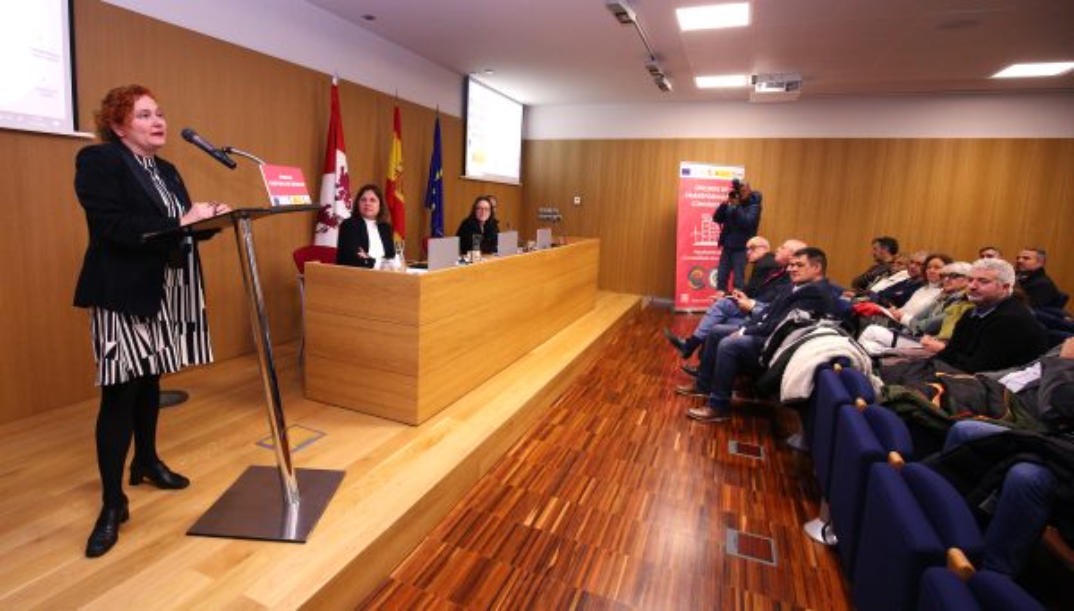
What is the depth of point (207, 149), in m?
1.875
